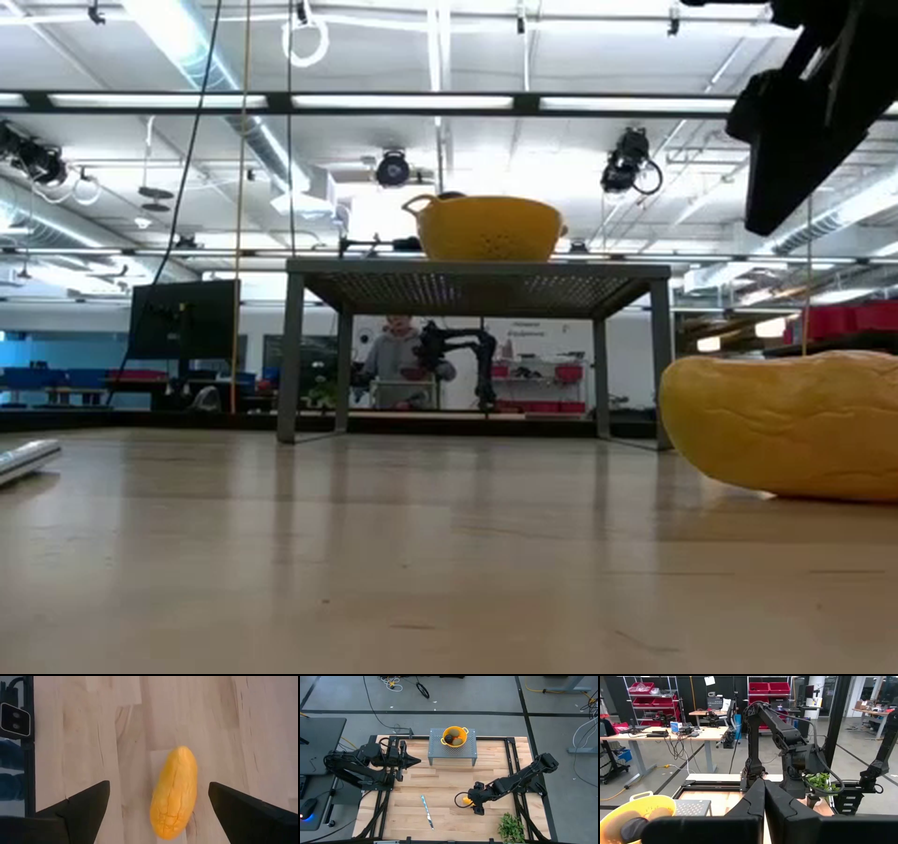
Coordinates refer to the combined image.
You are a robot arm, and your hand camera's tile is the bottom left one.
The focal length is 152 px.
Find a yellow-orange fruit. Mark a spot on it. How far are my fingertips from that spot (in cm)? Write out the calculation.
Where the fingertips would meet: pixel (162, 786), depth ≈ 10.9 cm
Yellow-orange fruit: pixel (173, 792), depth ≈ 17.2 cm
Forward = object depth − fingertip depth = 17.2 − 10.9 = 6.3 cm
Right of the fingertips ≈ 1.9 cm
Down from the fingertips ≈ 1.7 cm
Distance = √(forward² + right² + down²) = √(6.3² + 1.9² + 1.7²) = 6.8 cm
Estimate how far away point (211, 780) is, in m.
0.217
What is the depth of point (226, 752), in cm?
21.7
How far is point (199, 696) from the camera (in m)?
0.230
